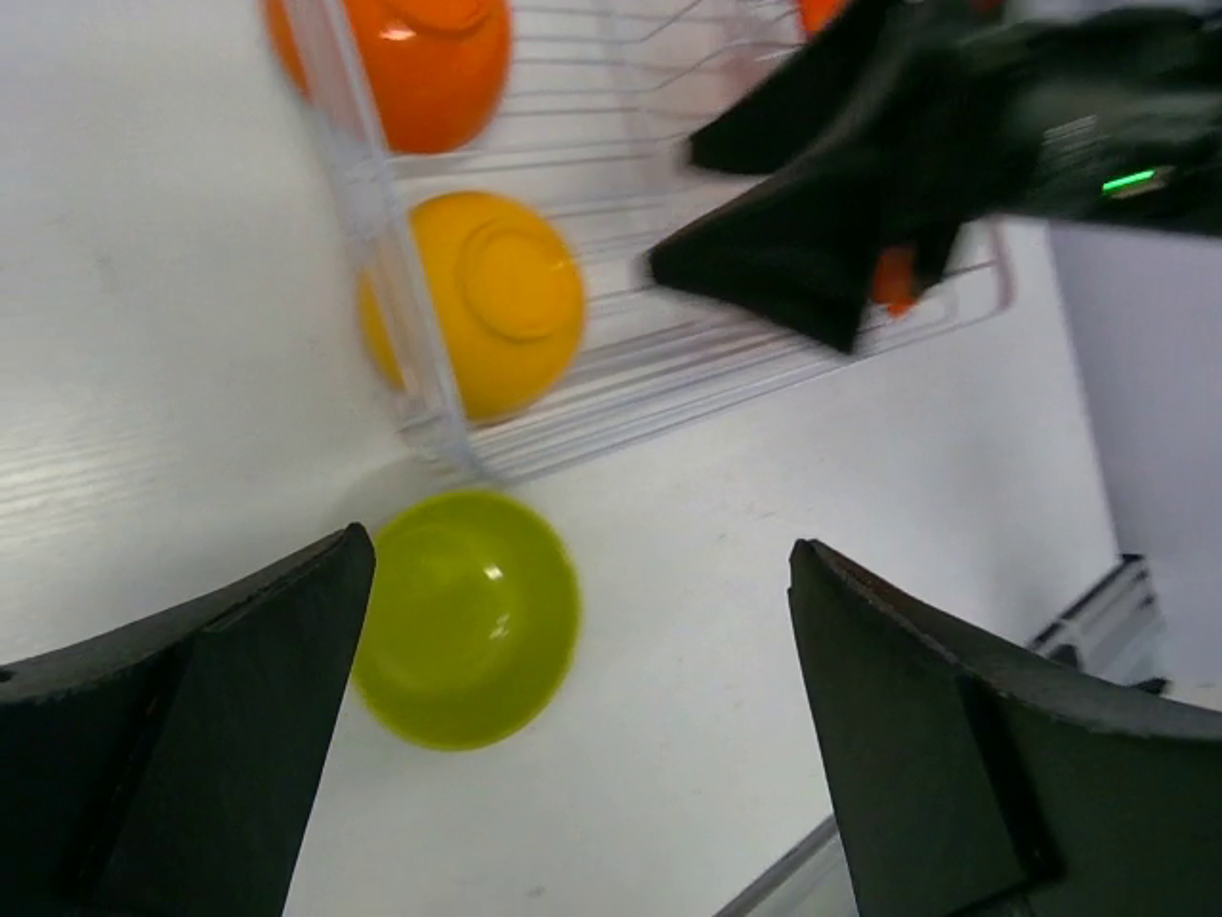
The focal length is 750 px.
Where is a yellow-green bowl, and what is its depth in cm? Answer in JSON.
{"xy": [472, 619], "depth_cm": 37.7}
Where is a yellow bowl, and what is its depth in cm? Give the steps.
Location: (503, 276)
Edges: (478, 191), (538, 396)
Size in the image = √((538 - 478)² + (396 - 191)²) = 214 px
Real size ≈ 9.6 cm
Distance from the camera = focal length · real size / size in the image = 750 · 9.6 / 214 = 33.6 cm
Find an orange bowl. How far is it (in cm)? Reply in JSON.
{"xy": [434, 56], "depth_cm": 32.1}
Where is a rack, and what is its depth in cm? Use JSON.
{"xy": [617, 77], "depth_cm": 46.2}
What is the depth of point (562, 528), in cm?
41.8
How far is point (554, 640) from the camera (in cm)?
36.5
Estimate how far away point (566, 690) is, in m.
0.411
